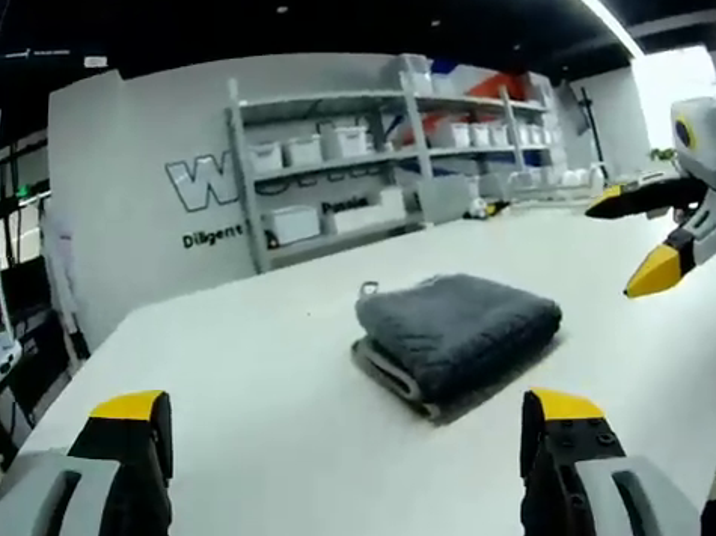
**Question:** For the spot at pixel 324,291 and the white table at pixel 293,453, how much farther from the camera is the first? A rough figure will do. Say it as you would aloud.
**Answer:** Forty-nine centimetres

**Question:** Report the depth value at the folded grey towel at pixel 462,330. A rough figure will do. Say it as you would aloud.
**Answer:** Twenty-seven centimetres

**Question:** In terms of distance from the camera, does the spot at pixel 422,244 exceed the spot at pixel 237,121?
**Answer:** No

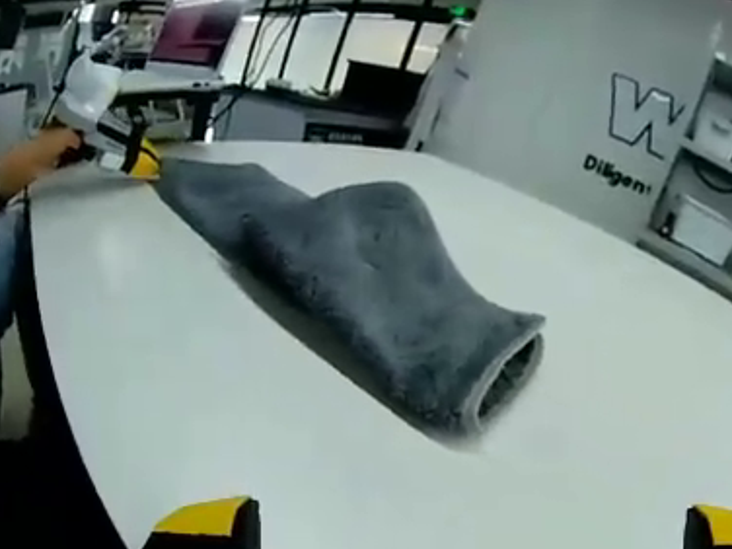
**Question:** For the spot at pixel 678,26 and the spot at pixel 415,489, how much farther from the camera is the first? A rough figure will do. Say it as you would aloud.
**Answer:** One hundred sixty-two centimetres

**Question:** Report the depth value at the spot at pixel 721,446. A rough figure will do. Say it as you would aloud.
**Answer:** Twenty-three centimetres

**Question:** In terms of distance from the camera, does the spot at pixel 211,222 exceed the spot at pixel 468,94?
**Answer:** No

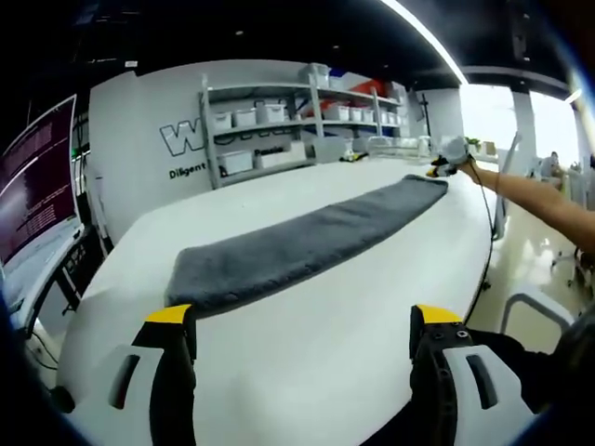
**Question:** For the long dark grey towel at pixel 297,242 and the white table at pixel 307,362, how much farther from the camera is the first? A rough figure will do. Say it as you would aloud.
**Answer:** Eighteen centimetres

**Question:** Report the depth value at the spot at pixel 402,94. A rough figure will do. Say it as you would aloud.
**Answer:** Three hundred ninety-one centimetres

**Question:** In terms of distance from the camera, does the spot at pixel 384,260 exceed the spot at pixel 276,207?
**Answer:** No

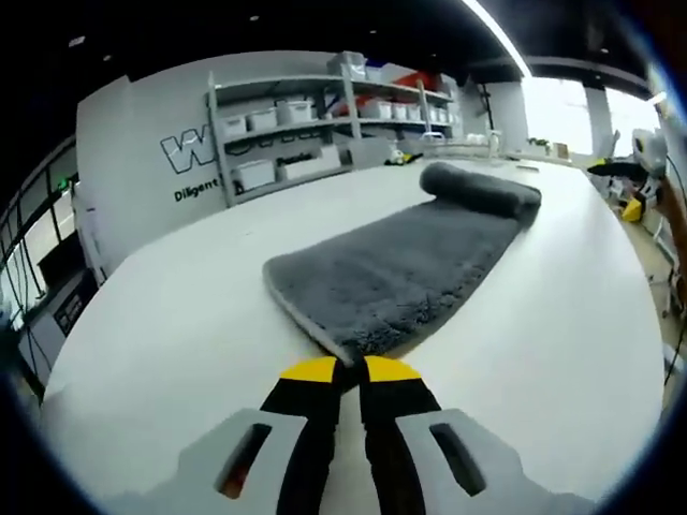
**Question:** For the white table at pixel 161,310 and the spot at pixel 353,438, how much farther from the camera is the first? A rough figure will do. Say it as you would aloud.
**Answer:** Thirteen centimetres

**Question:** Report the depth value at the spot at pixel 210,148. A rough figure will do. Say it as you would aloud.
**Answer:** One hundred ninety-seven centimetres

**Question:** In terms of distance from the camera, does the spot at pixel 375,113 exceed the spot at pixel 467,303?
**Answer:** Yes

